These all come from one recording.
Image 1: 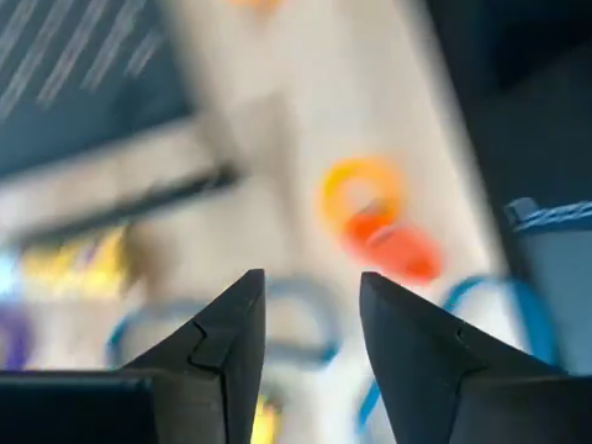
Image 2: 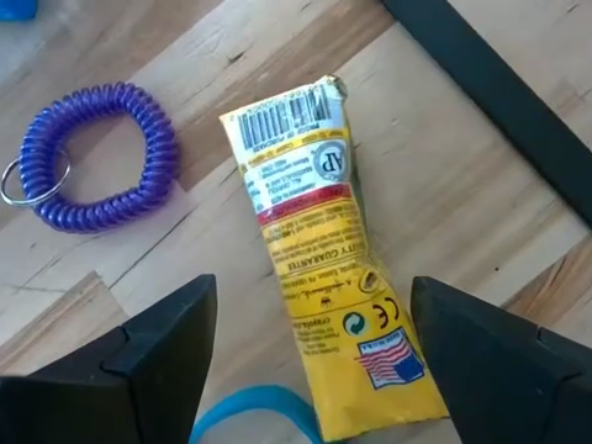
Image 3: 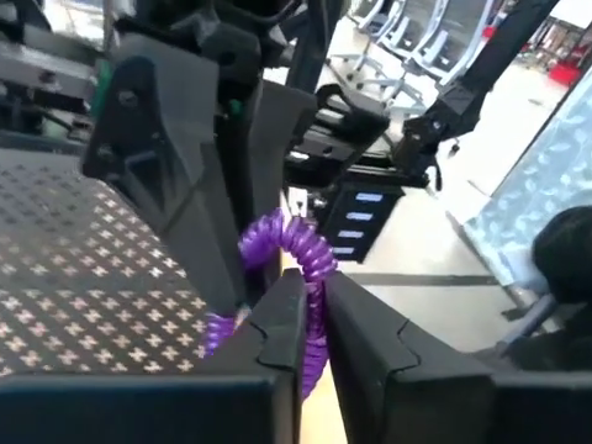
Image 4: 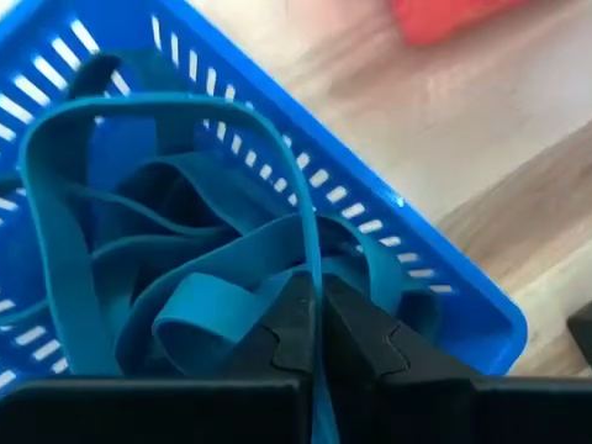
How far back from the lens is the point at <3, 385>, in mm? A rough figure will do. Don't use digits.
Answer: One hundred three millimetres.
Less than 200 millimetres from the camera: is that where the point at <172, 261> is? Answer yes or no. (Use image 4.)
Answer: Yes.
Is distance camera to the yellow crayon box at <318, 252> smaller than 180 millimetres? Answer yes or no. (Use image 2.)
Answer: Yes.
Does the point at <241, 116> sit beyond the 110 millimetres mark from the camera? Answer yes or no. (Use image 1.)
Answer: Yes.
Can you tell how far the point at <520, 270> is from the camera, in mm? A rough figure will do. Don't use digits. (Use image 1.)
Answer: Two hundred fifty-five millimetres.
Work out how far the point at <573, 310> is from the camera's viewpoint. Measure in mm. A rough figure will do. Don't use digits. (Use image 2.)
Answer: One hundred twenty millimetres.
